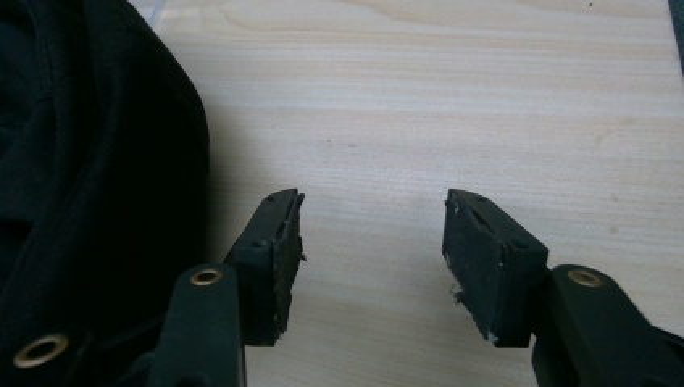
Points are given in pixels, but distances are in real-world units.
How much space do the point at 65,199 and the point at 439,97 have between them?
136 mm

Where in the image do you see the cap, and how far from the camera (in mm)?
[89,176], 93 mm

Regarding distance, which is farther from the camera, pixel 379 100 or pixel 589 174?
pixel 379 100

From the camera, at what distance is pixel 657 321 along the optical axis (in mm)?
106

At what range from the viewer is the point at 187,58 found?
192 mm

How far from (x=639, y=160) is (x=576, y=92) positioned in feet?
0.111

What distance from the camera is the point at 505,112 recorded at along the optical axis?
141 millimetres

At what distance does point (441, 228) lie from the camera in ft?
0.427

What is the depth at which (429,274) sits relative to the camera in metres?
0.125

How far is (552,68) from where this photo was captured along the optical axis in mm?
143

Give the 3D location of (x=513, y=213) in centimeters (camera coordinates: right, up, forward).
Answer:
(6.2, -0.7, 12.6)

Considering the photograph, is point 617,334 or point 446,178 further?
point 446,178

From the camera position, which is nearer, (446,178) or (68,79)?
(68,79)

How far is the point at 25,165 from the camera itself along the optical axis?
113 millimetres

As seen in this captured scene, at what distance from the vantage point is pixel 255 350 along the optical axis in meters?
0.128

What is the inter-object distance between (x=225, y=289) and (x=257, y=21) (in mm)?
171

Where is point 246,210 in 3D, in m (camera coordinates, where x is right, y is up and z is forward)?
(-0.041, -0.007, 0.150)

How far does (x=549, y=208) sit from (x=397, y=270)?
0.058 metres
